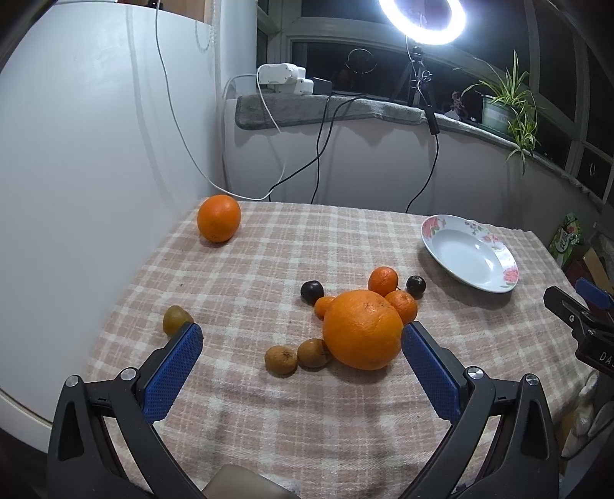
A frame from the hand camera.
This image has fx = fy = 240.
depth reading for the point at (152, 137) (mm) = 266
est. distance the point at (381, 188) to the point at (271, 157) (mm) = 277
camera-to-point at (140, 151) distance (mm) = 248
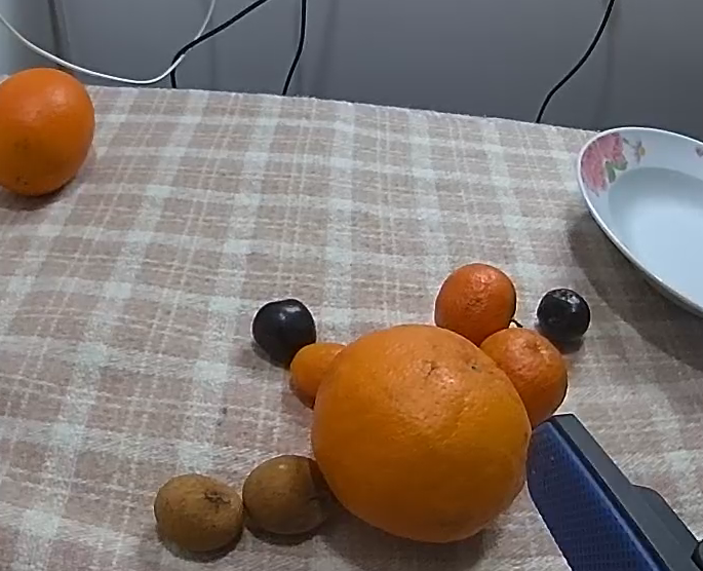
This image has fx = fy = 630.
depth reading for the point at (681, 438) (mm) = 241
est. distance the point at (232, 286) to the point at (140, 200) (mm) = 80
camera-to-point at (493, 284) distance (mm) = 250
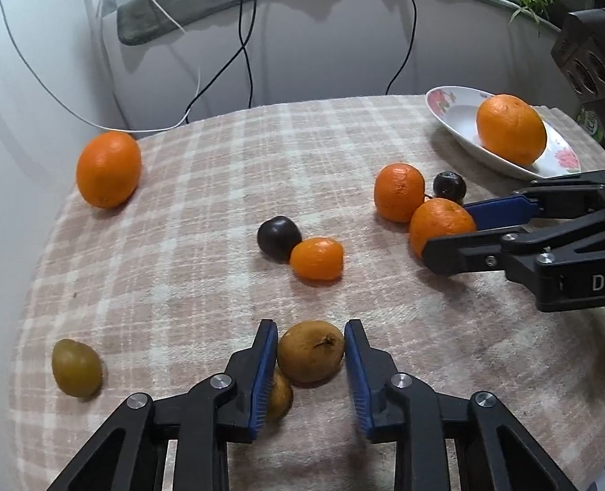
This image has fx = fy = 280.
depth reading for the point at (271, 116) (mm) = 275
est. distance the point at (139, 230) to the point at (384, 69) (mm) = 468
camera-to-point at (139, 230) distance (mm) = 189
